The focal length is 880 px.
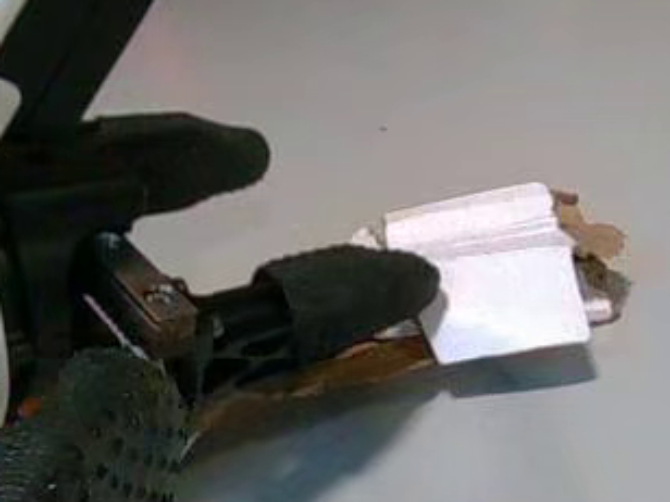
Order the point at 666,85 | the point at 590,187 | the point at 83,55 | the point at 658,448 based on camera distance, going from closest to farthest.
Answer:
the point at 83,55, the point at 658,448, the point at 590,187, the point at 666,85

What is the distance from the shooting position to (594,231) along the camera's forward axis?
0.263 meters

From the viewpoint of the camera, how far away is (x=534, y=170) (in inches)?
13.39

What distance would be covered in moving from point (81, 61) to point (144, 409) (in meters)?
0.090

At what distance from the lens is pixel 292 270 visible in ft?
0.699

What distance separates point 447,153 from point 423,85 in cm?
8.5

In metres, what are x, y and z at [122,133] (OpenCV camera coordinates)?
(-0.049, -0.027, 0.214)

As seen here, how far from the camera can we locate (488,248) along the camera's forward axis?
24.9 cm

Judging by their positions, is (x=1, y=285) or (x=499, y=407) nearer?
(x=1, y=285)

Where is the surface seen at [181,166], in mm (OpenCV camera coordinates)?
(-40, -22, 237)

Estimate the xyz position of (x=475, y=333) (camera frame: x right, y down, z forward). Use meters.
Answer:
(0.038, 0.023, 0.238)

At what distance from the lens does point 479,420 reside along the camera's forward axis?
0.227 m

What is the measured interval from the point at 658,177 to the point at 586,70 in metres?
0.122

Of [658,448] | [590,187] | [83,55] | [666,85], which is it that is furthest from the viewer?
[666,85]

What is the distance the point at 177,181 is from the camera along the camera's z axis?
238 mm

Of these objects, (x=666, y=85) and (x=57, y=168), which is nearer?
(x=57, y=168)

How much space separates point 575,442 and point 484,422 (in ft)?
0.082

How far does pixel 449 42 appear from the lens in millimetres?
499

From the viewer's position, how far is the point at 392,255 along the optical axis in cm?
23.2

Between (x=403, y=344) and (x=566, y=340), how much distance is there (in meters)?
0.045

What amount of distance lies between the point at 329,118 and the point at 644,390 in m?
0.247

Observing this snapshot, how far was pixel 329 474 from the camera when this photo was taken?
22.2 cm

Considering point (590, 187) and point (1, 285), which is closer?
point (1, 285)
